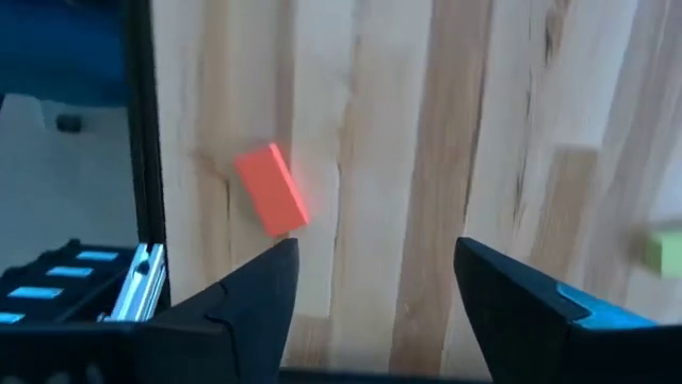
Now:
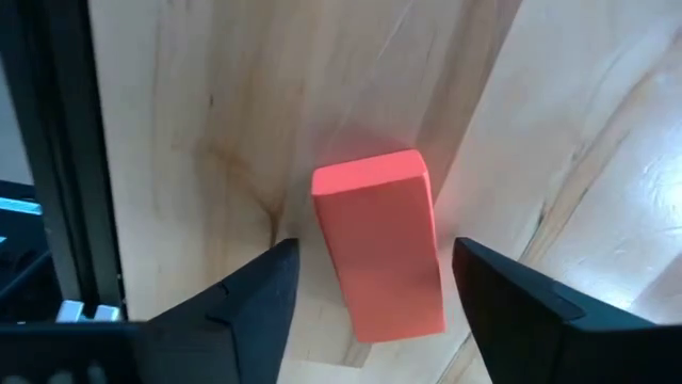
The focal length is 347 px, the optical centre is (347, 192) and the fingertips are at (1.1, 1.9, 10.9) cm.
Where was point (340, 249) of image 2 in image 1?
[252, 189]
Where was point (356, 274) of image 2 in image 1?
[260, 197]
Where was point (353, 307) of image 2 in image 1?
[263, 215]
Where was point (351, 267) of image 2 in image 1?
[257, 193]
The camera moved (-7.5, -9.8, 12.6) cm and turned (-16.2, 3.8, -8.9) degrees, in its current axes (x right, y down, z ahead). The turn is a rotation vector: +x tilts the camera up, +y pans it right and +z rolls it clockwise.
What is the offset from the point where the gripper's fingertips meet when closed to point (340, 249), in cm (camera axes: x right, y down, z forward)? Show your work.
Match in image 1: (252, 189)
Lens distortion: small
With the camera's turn undone = (252, 189) rotated by (16.2, -3.8, 8.9) degrees = (231, 69)
Parallax in y = 69 - 249 = -180 px
Pixels from centre = 69 - 192 = -123 px
Depth = (focal length * move down - pixels from centre * move ahead) / parallax = (347 * (-9.8) - (-123) * 12.6) / (-180) = (-3400.6 - (-1549.8)) / (-180) = -1850.8 / (-180) = 10.3 cm
Right of the camera = (x - centre x) * depth / focal length = (340 - 347) * 10.3 / 347 = -0.2 cm
Down from the camera = (y - centre y) * depth / focal length = (249 - 192) * 10.3 / 347 = 1.7 cm
From the fingertips = (right, down, depth) - fingertips = (-0.2, 1.7, 10.3) - (1.1, 1.9, 10.9) = (-1.3, -0.2, -0.6) cm
Is that point where the fingertips would close? yes
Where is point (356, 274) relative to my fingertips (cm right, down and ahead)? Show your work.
Match in image 1: (260, 197)
Lens distortion: small
With the camera's turn undone = (260, 197) rotated by (16.2, -3.8, 8.9) degrees = (239, 79)
Parallax in y = 79 - 274 = -195 px
Pixels from centre = 79 - 192 = -113 px
Depth = (focal length * move down - pixels from centre * move ahead) / parallax = (347 * (-9.8) - (-113) * 12.6) / (-195) = (-3400.6 - (-1423.8)) / (-195) = -1976.8 / (-195) = 10.1 cm
Right of the camera = (x - centre x) * depth / focal length = (356 - 347) * 10.1 / 347 = 0.3 cm
Down from the camera = (y - centre y) * depth / focal length = (274 - 192) * 10.1 / 347 = 2.4 cm
From the fingertips = (right, down, depth) - fingertips = (0.3, 2.4, 10.1) - (1.1, 1.9, 10.9) = (-0.8, 0.5, -0.8) cm
Is that point where the fingertips would close? yes
